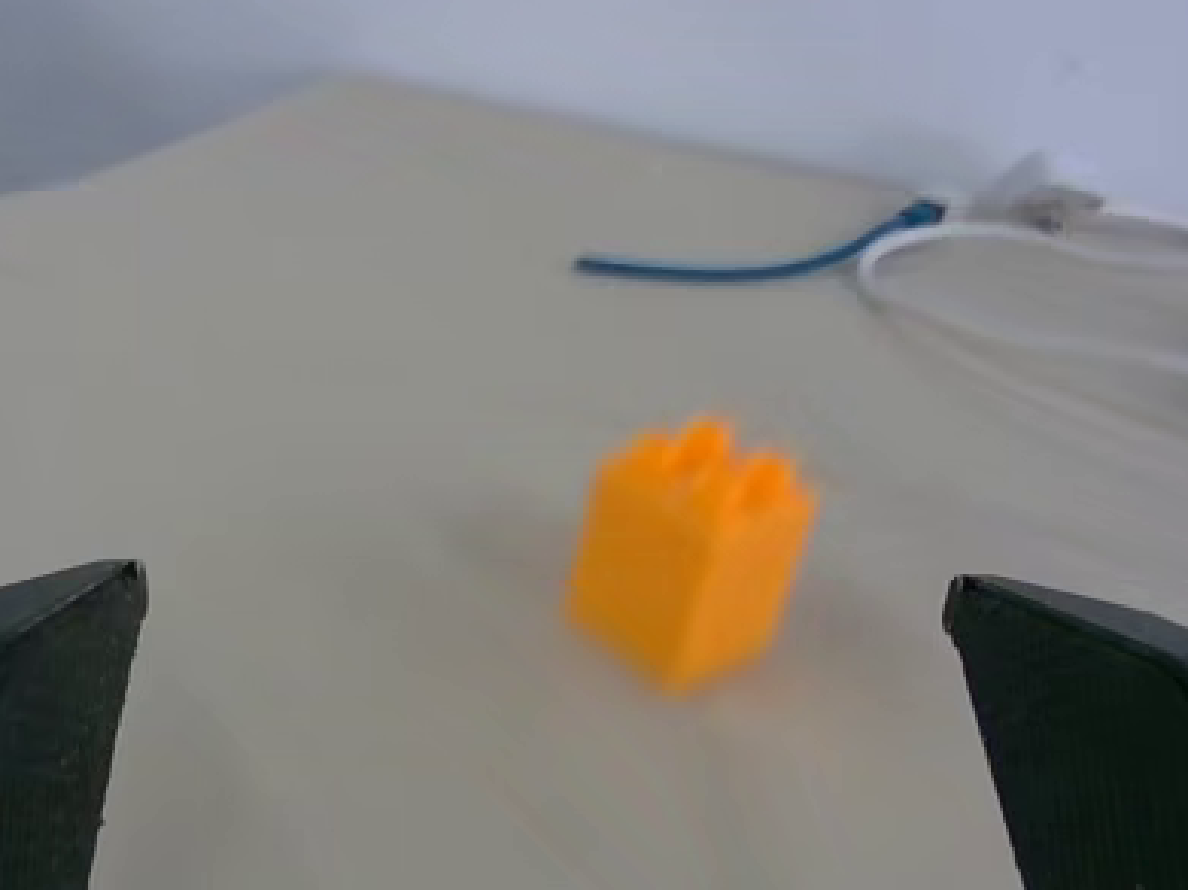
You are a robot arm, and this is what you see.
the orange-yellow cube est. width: 4 centimeters
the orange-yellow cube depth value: 22 centimeters
